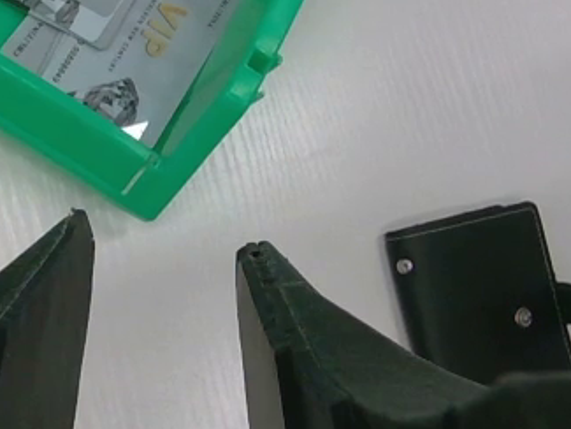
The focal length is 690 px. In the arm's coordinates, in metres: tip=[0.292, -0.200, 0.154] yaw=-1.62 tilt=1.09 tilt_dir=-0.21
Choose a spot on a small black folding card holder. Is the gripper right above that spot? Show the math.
Small black folding card holder: pixel (489, 312)
Going straight down, the gripper lands at: (79, 280)
Error right in the picture ≈ 0.186 m
Error up in the picture ≈ -0.015 m
Picture right, in the arm's axes = (cos(yaw), sin(yaw)) = (cos(-1.62), sin(-1.62)) = (-0.049, -0.999)
Picture up, in the arm's axes = (-sin(yaw), cos(yaw)) = (0.999, -0.049)
Move = error right × picture right + error up × picture up = 0.186 × (-0.049, -0.999) + (-0.015) × (0.999, -0.049) = (-0.024, -0.185) m
Goal = tip + move = (0.292, -0.200) + (-0.024, -0.185) = (0.268, -0.385) m
Distance to move = √((-0.024)² + (-0.185)²) = 0.187 m
Lined up (within 0.02 m)? 0.187 ≥ 0.02, so no
